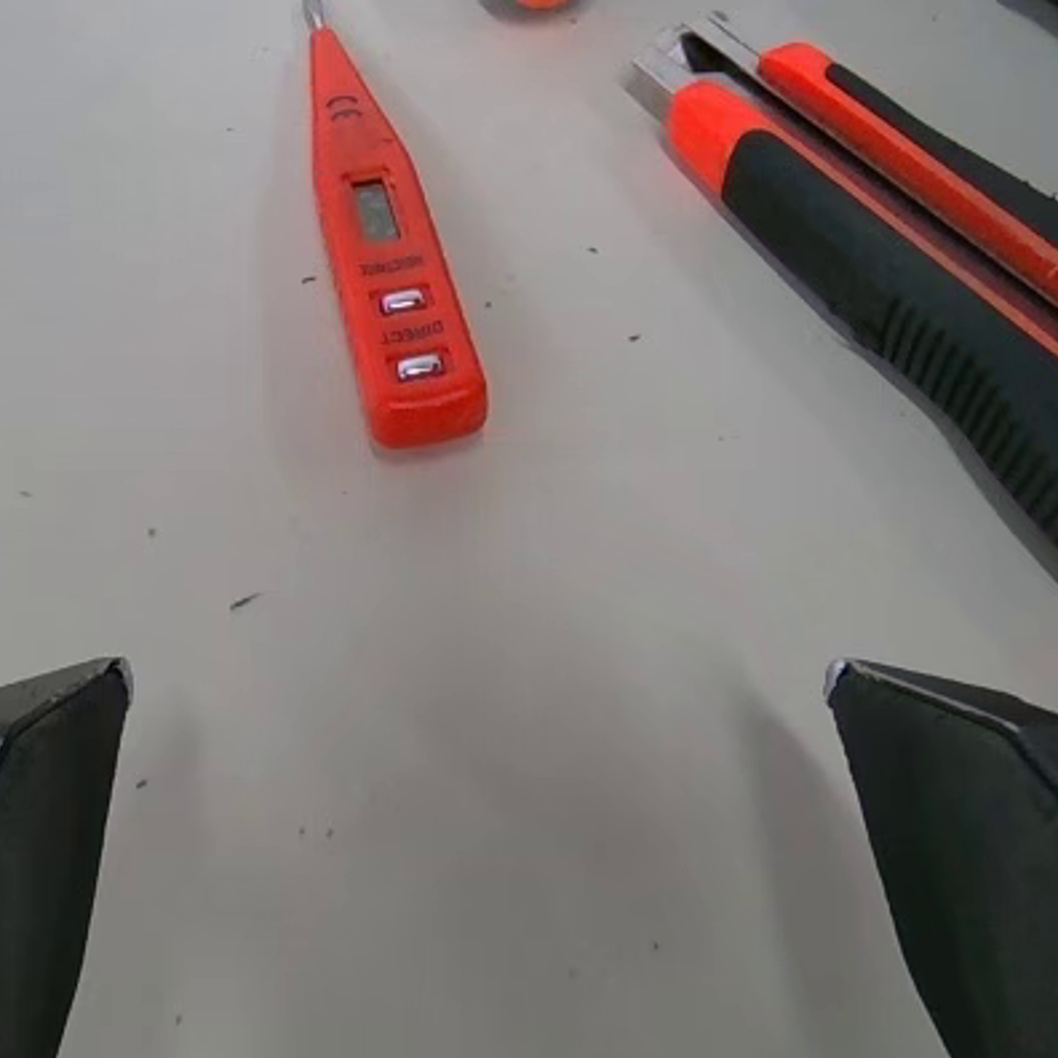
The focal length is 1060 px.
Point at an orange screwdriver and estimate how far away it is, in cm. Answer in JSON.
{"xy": [394, 252], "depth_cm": 15.5}
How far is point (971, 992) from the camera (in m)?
0.078
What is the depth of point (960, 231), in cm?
14.9
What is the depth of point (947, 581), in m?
0.130
